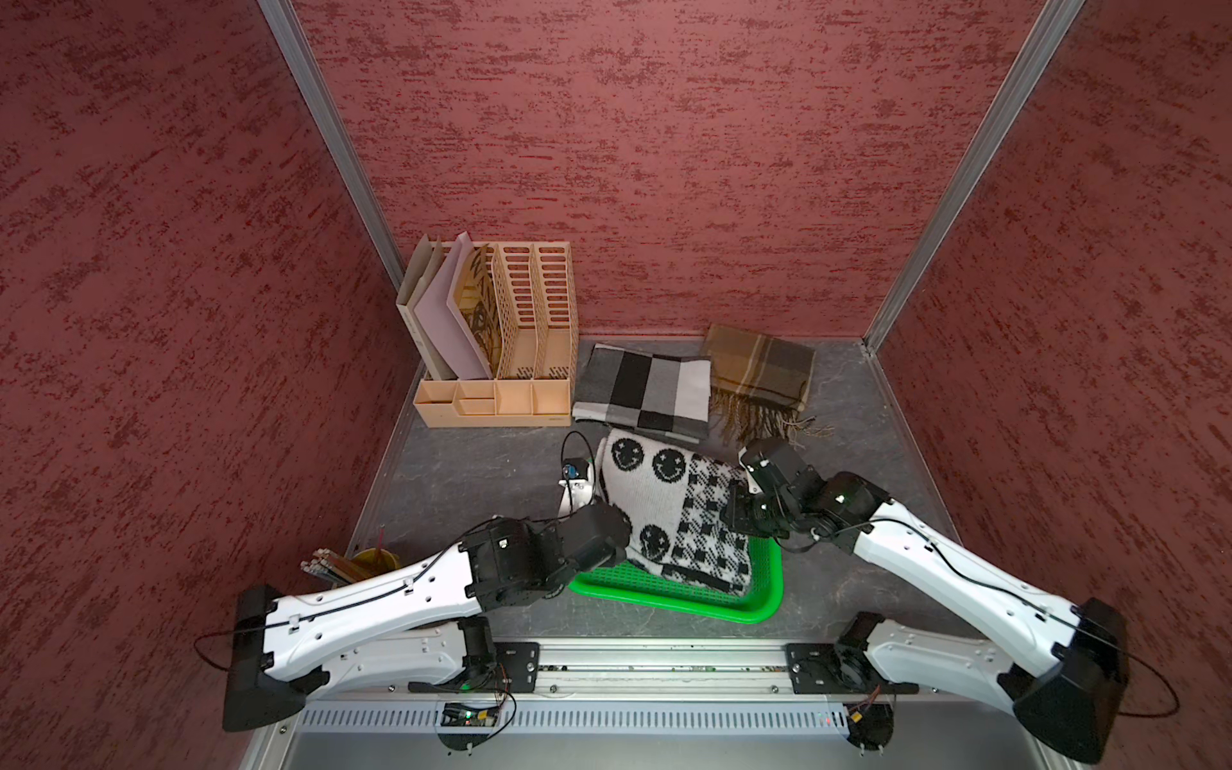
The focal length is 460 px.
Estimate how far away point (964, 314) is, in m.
0.940
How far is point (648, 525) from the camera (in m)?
0.782
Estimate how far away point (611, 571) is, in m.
0.844
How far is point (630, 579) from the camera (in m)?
0.840
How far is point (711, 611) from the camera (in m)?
0.734
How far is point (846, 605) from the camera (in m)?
0.822
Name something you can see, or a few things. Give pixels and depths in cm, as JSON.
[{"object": "lilac folder", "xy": [452, 342], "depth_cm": 99.0}, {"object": "beige folder", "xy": [436, 368], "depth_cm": 99.3}, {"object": "yellow patterned book", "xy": [475, 303], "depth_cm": 100.9}]
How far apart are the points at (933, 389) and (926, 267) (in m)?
0.277
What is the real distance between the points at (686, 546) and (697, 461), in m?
0.145
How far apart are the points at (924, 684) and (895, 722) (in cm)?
20.1
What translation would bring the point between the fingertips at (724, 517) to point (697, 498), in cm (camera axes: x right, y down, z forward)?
-4.2, -2.8, 1.2
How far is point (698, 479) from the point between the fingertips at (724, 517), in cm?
7.6
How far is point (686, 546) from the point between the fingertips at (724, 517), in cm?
7.9
